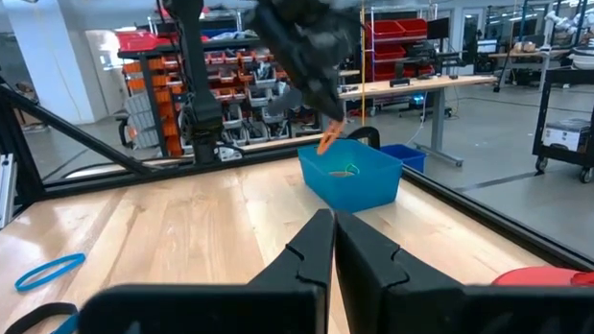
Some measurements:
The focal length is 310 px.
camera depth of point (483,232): 15.8 inches
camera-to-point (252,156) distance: 29.9 inches
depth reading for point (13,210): 23.9 inches
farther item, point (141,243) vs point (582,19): point (582,19)
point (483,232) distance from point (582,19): 234.1 inches
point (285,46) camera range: 17.4 inches
